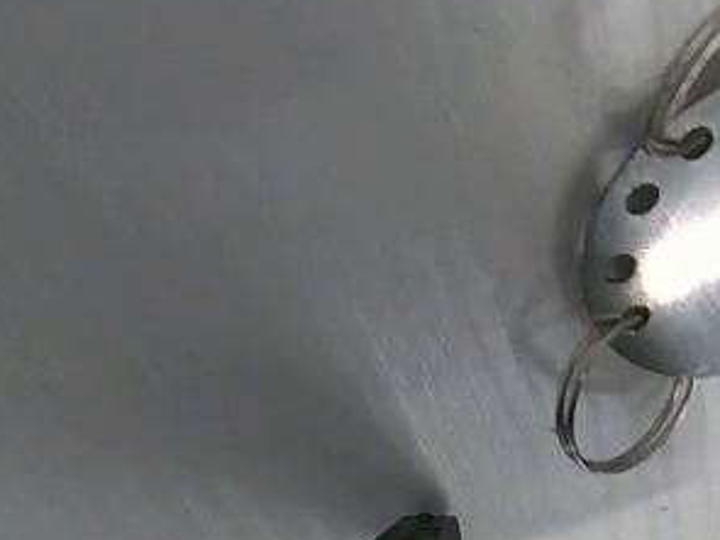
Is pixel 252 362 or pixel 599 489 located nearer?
pixel 252 362

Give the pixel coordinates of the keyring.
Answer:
(567, 409)

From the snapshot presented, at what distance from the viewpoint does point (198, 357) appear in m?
0.133

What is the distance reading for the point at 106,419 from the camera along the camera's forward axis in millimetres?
136

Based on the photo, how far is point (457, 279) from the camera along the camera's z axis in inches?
5.18

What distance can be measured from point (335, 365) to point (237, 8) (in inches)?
1.81

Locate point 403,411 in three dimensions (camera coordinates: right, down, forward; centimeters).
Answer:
(0.6, 1.9, 14.3)

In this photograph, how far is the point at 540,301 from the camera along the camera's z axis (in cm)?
13.5

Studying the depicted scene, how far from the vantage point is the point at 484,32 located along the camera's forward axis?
11.4cm

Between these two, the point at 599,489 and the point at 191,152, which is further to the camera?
the point at 599,489

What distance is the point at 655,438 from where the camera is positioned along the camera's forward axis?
0.489 ft

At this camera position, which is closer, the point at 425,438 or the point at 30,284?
the point at 30,284

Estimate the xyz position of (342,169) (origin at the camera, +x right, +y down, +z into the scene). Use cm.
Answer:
(-0.1, -1.1, 12.1)

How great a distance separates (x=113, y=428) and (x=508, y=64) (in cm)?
6.5

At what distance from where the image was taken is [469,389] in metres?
0.142

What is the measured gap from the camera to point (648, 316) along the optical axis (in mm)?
134

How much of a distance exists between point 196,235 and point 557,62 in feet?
0.143
